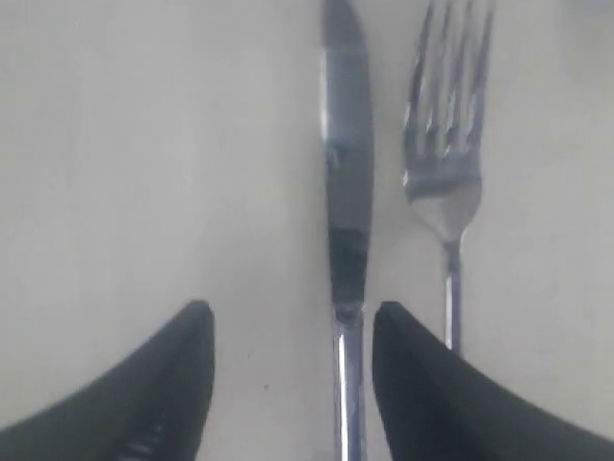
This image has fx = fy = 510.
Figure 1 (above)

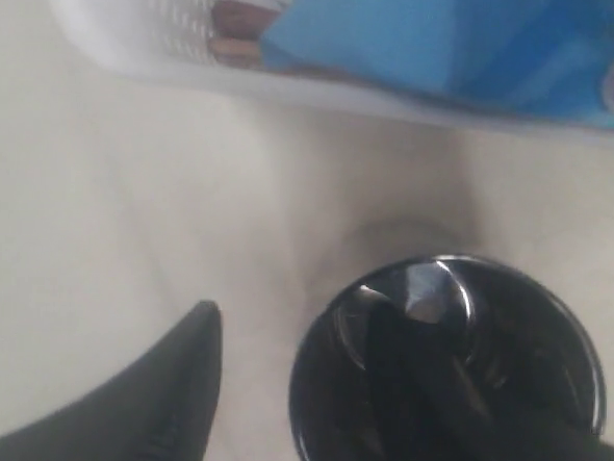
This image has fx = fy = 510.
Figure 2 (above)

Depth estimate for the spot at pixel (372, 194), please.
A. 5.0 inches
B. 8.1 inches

B. 8.1 inches

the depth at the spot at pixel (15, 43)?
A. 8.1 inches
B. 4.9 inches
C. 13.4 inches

A. 8.1 inches

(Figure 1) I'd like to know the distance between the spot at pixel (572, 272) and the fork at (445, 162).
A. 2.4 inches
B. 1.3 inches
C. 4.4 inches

A. 2.4 inches

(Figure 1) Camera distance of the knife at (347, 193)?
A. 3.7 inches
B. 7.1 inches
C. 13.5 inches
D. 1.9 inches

B. 7.1 inches

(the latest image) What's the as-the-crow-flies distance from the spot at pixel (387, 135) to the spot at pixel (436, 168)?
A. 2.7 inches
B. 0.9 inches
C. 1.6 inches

B. 0.9 inches

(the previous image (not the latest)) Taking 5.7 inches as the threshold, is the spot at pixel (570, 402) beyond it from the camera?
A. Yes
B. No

A. Yes

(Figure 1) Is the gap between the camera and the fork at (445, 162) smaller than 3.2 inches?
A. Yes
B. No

B. No

